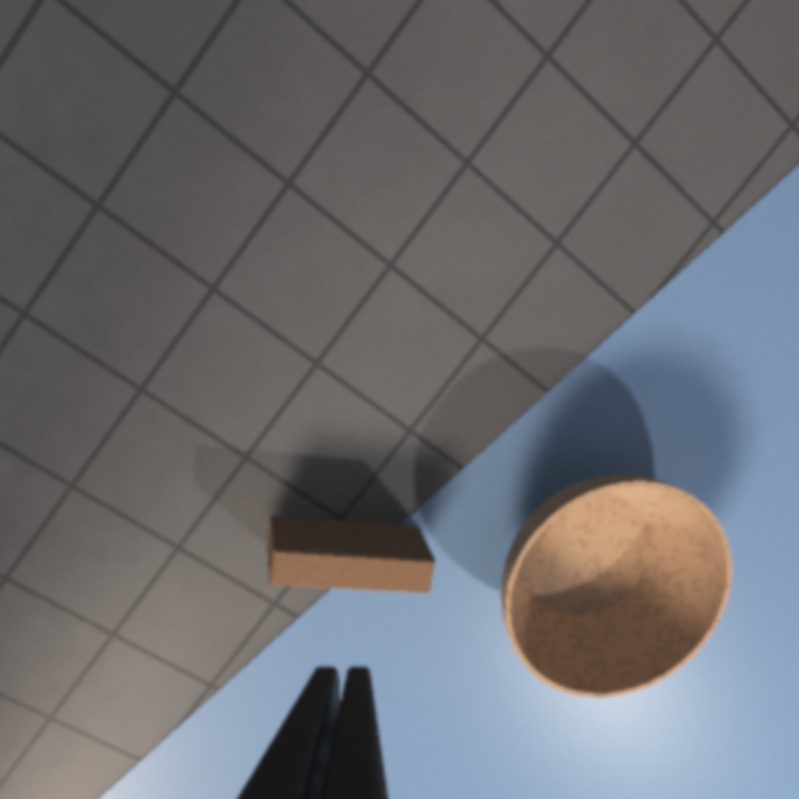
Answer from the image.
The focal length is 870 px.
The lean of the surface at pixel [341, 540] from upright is 0 degrees.
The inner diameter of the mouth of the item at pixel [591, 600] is 8.7 centimeters.
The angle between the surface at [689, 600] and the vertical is 20 degrees.
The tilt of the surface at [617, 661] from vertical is 20 degrees.
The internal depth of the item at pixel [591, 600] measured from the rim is 3.5 centimeters.
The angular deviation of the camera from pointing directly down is 18 degrees.
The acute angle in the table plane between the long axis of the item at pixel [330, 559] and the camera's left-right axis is 9 degrees.
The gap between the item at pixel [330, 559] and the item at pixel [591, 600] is 2.7 centimeters.
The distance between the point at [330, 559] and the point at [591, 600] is 12.2 centimeters.
